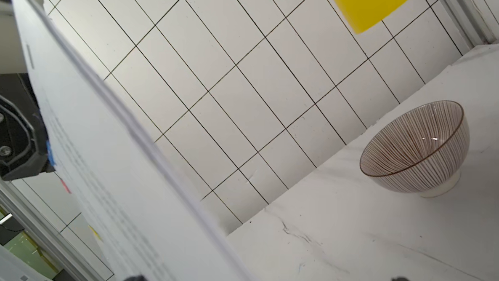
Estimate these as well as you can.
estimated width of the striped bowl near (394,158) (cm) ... 10.6
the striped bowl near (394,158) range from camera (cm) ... 34.8
